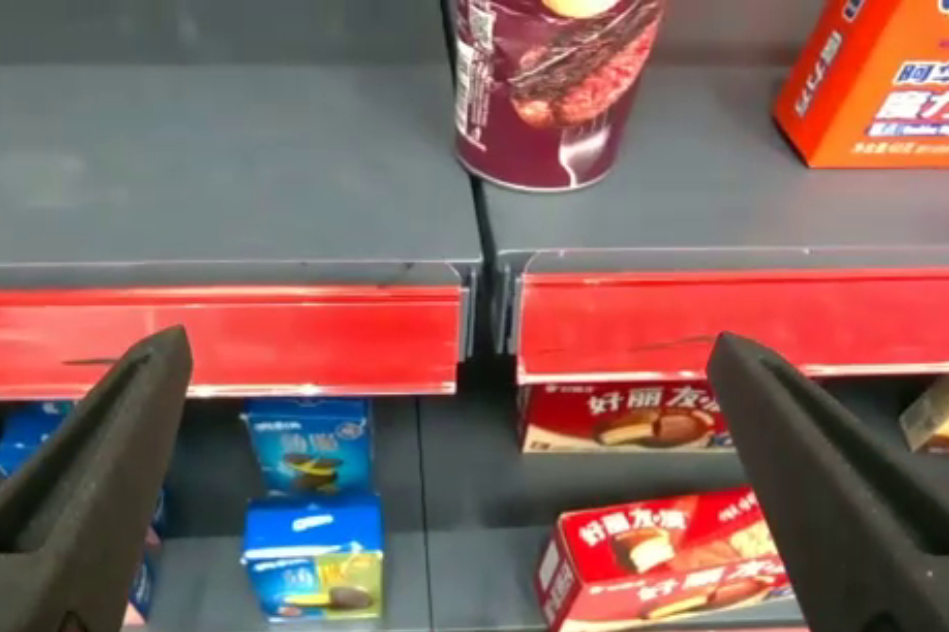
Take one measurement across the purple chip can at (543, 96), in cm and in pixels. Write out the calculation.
Real span ≈ 6.3 cm
Edge pixels: (455, 96), (633, 96)
Span in the image = 633 - 455 = 178 px
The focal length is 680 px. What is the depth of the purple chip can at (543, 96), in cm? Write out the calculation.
Distance = focal length · real span / span in the image = 680 · 6.3 / 178 = 24.1 cm
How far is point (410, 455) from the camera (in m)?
0.660
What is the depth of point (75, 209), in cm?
25.3
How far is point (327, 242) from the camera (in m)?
0.241
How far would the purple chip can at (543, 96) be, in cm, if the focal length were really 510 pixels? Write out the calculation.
Distance = focal length · real span / span in the image = 510 · 6.3 / 178 = 18.1 cm
